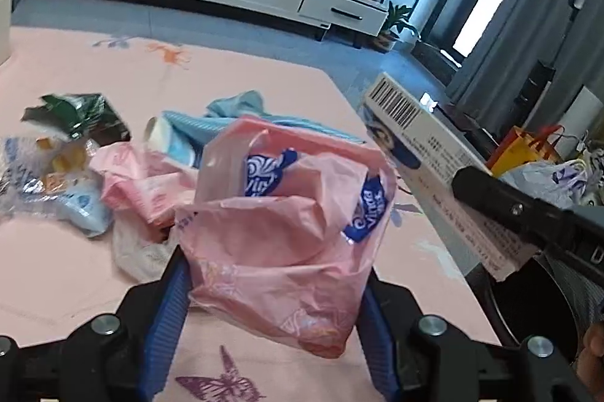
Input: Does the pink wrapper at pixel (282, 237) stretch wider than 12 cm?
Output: no
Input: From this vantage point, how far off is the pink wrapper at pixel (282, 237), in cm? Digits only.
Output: 10
